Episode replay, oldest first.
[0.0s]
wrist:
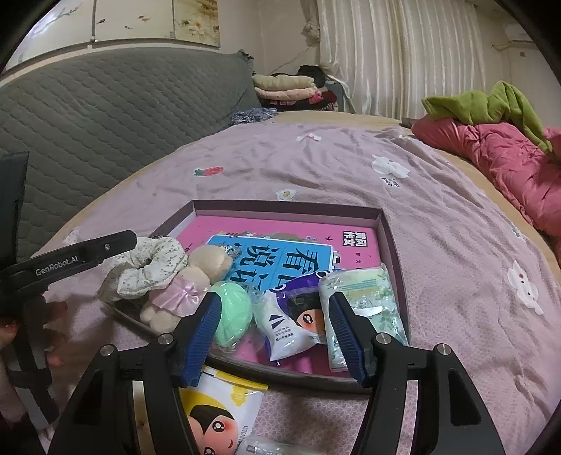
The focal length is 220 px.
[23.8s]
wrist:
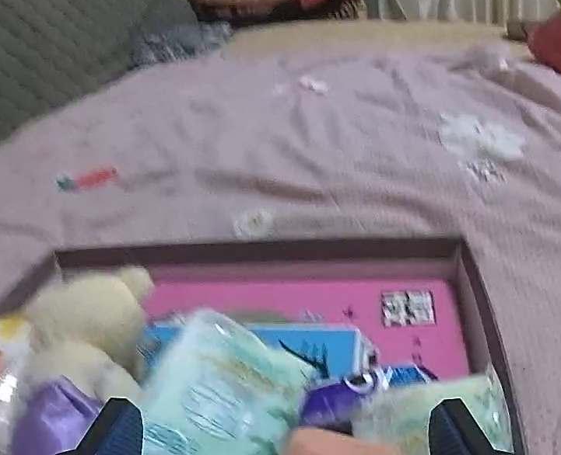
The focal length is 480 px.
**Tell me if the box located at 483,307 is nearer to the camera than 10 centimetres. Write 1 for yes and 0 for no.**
0

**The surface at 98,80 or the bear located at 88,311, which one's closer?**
The bear located at 88,311.

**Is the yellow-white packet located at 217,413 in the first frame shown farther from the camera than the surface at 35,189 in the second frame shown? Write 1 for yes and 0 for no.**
0

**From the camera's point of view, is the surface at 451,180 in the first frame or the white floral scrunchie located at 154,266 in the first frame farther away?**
The surface at 451,180 in the first frame.

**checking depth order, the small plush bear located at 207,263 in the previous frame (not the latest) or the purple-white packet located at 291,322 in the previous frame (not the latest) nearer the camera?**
The purple-white packet.

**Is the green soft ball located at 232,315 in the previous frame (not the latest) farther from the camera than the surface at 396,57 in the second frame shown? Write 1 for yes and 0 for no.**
0

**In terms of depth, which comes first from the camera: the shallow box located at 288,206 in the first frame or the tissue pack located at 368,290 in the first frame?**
The tissue pack.

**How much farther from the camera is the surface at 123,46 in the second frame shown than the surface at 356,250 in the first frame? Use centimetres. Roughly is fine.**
100 centimetres.

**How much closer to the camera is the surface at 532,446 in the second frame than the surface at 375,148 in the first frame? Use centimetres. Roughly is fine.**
37 centimetres.

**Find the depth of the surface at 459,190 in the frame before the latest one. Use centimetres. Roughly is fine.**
34 centimetres.

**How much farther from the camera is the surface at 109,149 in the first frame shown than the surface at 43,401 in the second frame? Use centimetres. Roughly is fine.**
37 centimetres.

